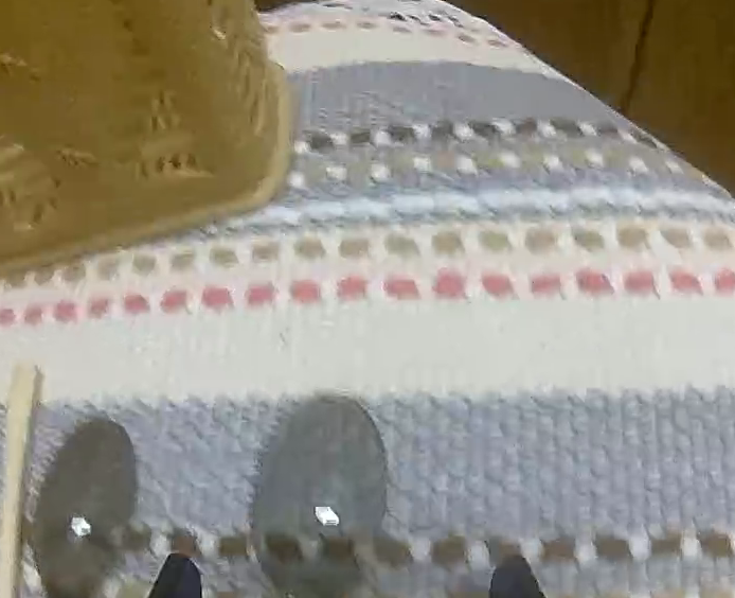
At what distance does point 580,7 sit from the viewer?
0.33 m

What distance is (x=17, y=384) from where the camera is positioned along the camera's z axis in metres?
0.18

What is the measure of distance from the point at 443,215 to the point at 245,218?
0.06 metres

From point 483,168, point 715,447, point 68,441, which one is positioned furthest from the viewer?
point 483,168

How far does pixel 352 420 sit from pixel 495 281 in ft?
0.17

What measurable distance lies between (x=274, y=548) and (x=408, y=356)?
5.8 centimetres

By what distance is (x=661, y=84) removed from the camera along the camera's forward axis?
0.37 metres

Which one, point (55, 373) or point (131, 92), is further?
point (55, 373)

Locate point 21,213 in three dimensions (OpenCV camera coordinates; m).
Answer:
(-0.104, -0.030, 0.179)

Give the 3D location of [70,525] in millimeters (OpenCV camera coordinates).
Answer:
(-79, 58, 153)

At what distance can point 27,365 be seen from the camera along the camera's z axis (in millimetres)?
180

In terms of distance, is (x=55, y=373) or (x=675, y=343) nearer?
(x=675, y=343)

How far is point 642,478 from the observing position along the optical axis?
139 mm

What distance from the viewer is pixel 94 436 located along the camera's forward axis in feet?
0.54

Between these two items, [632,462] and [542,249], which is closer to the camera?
[632,462]

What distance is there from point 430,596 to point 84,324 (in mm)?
127

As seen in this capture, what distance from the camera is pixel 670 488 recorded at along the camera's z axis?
0.450ft

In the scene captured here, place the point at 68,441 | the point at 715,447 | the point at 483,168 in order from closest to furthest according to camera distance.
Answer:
the point at 715,447 → the point at 68,441 → the point at 483,168

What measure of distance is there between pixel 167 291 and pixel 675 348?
0.462 feet

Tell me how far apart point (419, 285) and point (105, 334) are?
0.09 meters

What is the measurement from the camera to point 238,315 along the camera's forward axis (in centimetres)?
17.7

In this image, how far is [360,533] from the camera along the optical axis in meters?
0.14

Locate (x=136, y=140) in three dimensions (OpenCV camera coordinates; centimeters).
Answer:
(-6.1, -4.4, 16.4)
